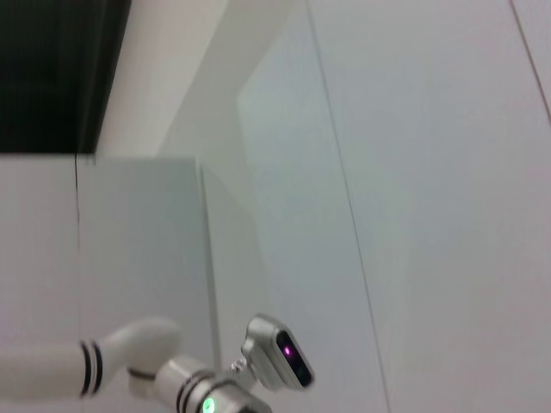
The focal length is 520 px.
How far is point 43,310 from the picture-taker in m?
1.36

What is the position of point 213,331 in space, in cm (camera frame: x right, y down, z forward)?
(-19.0, 34.5, 145.6)

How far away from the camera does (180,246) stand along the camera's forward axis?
1525mm

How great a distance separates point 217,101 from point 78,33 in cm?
248.4

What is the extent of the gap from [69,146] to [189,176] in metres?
2.81

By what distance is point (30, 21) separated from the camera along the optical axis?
350.5 cm

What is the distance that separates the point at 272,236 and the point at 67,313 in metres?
0.63

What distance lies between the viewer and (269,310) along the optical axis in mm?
1135

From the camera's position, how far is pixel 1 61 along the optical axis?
144.69 inches

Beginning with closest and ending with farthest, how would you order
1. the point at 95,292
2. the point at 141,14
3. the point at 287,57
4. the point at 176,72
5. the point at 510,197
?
the point at 510,197, the point at 287,57, the point at 95,292, the point at 176,72, the point at 141,14

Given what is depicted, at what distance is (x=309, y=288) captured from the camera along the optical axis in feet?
3.20

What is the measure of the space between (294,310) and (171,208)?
669 mm

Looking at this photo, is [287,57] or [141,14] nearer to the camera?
[287,57]

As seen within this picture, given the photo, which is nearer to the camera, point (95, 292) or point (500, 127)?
point (500, 127)

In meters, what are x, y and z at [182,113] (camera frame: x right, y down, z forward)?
(-0.333, -0.322, 1.770)

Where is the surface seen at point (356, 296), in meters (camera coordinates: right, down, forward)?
(0.121, 0.142, 0.835)

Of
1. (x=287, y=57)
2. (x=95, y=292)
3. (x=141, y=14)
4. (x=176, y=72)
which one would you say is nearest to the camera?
(x=287, y=57)

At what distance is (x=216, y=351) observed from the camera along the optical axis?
4.693ft

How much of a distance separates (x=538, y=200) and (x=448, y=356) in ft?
0.76

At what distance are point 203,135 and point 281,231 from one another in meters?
0.61

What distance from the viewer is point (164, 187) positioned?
1.58 m

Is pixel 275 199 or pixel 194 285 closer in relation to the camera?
pixel 275 199

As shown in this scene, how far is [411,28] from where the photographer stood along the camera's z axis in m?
0.72
